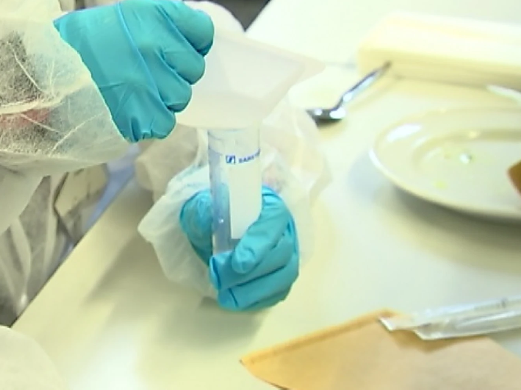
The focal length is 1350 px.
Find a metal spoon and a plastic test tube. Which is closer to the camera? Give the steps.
Metal spoon: pixel (346, 98), depth ≈ 141.0 cm
Plastic test tube: pixel (233, 183), depth ≈ 109.1 cm
Depths: 109.1 < 141.0
Closer: plastic test tube
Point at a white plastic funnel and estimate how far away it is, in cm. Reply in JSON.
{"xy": [242, 82], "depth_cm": 103.2}
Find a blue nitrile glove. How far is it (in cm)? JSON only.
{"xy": [141, 59], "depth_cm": 95.0}
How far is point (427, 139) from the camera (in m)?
1.304
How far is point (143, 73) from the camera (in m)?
0.949
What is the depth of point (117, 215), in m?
1.270
